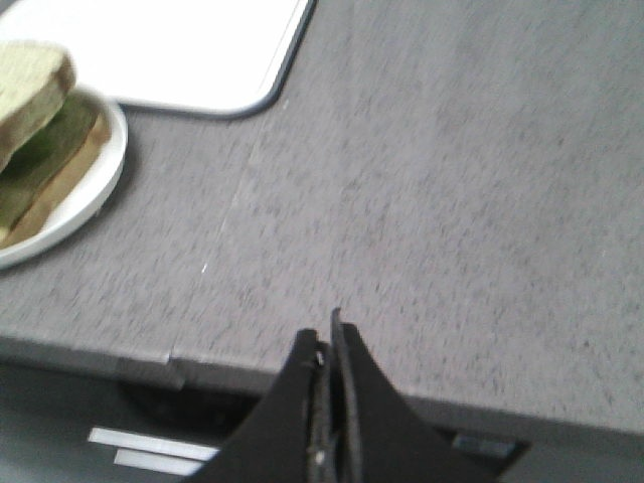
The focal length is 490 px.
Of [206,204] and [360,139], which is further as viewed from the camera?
[360,139]

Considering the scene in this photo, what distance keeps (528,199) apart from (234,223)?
0.206 metres

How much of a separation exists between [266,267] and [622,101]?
331 mm

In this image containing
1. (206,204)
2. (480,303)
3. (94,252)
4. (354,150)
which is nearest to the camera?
(480,303)

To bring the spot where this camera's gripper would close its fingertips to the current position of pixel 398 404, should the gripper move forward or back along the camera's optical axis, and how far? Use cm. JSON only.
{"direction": "back", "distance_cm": 3.6}

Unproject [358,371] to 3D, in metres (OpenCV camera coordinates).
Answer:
(0.007, 0.026, 0.090)

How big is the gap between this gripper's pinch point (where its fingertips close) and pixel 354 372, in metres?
0.028

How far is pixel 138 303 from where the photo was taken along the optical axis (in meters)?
0.302

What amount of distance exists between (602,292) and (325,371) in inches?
10.55

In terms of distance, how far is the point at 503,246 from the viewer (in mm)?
325

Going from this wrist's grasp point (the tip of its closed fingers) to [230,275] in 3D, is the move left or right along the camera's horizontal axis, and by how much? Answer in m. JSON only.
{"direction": "left", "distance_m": 0.059}

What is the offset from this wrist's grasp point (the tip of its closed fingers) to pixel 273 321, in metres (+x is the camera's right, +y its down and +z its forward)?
(-0.030, 0.022, 0.176)

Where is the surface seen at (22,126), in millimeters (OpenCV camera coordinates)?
(-183, -64, 309)

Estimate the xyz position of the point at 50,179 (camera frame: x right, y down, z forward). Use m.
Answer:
(-0.182, -0.034, 0.340)

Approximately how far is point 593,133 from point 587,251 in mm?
123

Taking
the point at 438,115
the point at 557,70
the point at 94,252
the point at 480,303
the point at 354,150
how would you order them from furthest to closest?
1. the point at 557,70
2. the point at 438,115
3. the point at 354,150
4. the point at 94,252
5. the point at 480,303

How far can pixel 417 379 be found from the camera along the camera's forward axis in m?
0.269

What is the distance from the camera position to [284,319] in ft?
0.964

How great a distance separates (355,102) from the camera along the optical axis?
42.3cm

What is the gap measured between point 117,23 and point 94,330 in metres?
0.335

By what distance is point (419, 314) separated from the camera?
0.294 meters

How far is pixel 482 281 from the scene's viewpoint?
1.011 ft

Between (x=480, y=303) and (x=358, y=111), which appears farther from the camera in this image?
(x=358, y=111)

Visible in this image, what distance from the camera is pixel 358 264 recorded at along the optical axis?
1.043 feet

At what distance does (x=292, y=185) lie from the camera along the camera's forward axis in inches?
14.27

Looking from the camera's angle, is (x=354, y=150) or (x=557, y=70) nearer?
(x=354, y=150)

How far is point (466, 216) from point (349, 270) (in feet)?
0.304
